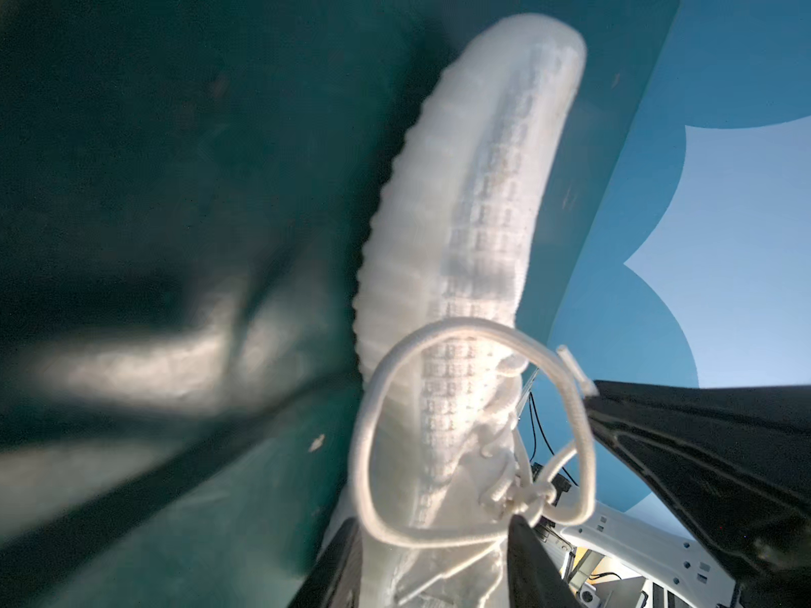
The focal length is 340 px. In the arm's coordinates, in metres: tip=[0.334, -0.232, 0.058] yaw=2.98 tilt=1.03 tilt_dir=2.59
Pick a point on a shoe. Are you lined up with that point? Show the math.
Shoe: pixel (443, 482)
Where the gripper would land if lowered vertically: (302, 427)
Offset right in the picture ≈ 0.018 m
Offset up in the picture ≈ -0.021 m
Picture right, in the arm's axes = (cos(yaw), sin(yaw)) = (cos(2.98), sin(2.98)) = (-0.987, 0.161)
Picture up, in the arm's axes = (-sin(yaw), cos(yaw)) = (-0.161, -0.987)
Move = offset right * picture right + offset up * picture up = 0.018 * (-0.987, 0.161) + (-0.021) * (-0.161, -0.987) = (-0.014, 0.024) m
New position = tip + move = (0.334, -0.232) + (-0.014, 0.024) = (0.320, -0.208) m
Length of the move = sqrt((-0.014)^2 + 0.024^2) = 0.028 m
Lined up (within 0.02 m)? 0.028 >= 0.02, so no
